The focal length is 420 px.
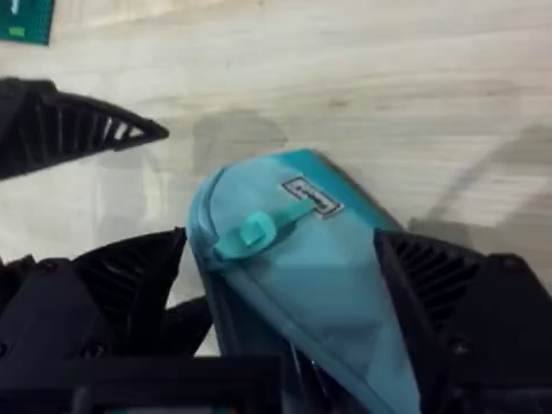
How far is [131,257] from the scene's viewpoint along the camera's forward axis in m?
0.156

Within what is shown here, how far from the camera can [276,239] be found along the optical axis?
0.206m

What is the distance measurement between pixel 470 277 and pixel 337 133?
0.153 metres

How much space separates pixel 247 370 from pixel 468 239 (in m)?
0.172

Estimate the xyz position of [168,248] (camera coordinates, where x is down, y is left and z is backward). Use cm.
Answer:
(1.7, 4.3, -16.7)

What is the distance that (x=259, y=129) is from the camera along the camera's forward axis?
0.307 meters

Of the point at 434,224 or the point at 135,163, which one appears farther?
the point at 135,163

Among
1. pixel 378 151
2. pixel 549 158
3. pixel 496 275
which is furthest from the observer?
pixel 378 151

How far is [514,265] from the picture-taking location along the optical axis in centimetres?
13.7

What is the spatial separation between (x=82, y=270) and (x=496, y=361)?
0.128 m

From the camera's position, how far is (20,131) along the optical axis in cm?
18.2

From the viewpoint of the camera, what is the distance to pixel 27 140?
0.185m

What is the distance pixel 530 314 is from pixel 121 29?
0.405 meters

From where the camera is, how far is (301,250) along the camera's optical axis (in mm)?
204

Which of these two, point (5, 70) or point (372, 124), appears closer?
point (372, 124)

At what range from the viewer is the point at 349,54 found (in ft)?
0.885

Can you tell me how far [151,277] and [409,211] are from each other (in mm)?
158

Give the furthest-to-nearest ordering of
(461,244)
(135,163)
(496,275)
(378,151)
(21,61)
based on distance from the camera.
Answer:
(21,61) > (135,163) > (378,151) > (461,244) > (496,275)

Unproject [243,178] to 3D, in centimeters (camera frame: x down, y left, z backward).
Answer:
(-1.6, 1.9, -24.1)

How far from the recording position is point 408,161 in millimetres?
248

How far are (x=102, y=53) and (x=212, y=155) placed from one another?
181 millimetres

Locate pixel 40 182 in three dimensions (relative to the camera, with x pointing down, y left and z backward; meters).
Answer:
(-0.027, 0.260, -0.464)

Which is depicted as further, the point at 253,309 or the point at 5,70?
the point at 5,70
